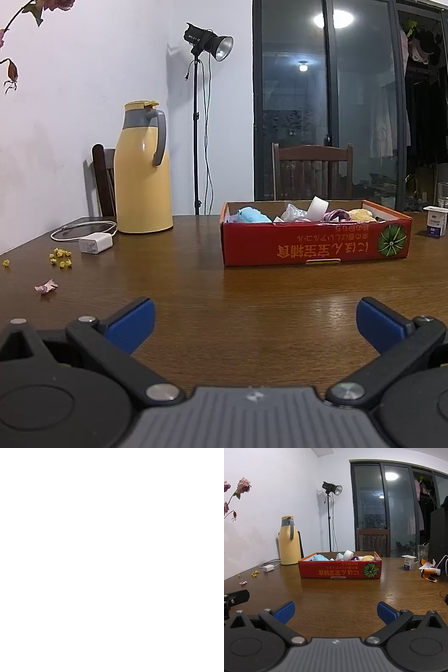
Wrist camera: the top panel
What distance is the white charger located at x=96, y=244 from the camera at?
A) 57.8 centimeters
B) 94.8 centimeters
A
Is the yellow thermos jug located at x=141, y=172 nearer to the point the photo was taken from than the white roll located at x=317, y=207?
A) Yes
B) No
B
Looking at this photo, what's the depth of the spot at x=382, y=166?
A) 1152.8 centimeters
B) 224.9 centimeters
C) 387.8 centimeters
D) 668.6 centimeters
B
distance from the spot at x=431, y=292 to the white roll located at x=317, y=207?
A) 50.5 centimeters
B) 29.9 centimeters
B
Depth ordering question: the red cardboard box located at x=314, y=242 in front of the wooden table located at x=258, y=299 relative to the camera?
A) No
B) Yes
A
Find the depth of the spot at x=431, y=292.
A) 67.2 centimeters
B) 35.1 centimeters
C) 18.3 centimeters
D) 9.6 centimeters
B
